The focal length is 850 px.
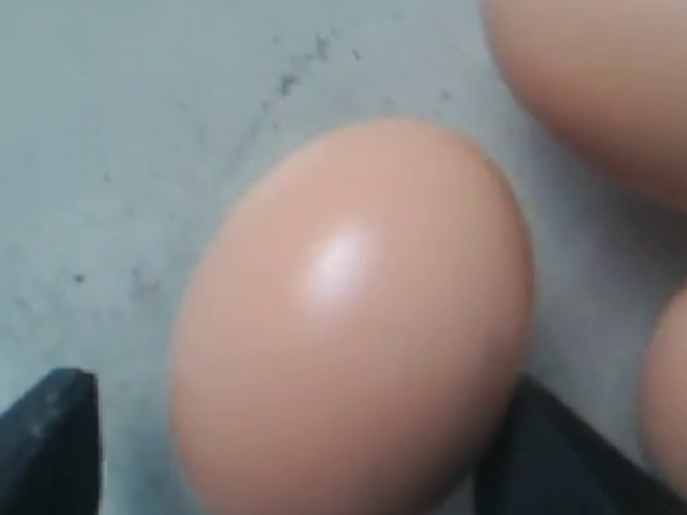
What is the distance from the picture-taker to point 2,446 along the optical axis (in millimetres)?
91

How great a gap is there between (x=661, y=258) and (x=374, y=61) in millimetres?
55

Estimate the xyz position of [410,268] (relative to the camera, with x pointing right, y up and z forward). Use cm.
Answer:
(0.7, -0.1, 9.1)

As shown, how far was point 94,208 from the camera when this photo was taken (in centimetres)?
12.9

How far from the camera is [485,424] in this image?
0.098 m

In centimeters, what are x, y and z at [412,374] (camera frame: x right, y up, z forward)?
(0.7, -1.2, 9.0)

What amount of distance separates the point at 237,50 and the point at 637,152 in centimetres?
6.1

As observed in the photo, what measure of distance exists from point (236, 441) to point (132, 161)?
5.4 cm

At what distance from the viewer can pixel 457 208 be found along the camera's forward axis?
0.312 ft

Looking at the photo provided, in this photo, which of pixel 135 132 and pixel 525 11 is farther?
pixel 135 132

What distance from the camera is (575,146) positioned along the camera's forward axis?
0.107 metres

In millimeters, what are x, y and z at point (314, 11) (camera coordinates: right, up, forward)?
(-4, 38, 129)

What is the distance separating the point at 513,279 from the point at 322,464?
0.096ft

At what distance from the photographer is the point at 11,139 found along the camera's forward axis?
0.417 ft

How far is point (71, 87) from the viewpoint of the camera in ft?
0.417

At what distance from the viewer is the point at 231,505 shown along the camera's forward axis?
9.6 cm

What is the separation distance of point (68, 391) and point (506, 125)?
0.076 metres

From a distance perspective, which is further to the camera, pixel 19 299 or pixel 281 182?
pixel 19 299

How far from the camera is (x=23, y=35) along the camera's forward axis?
0.412ft
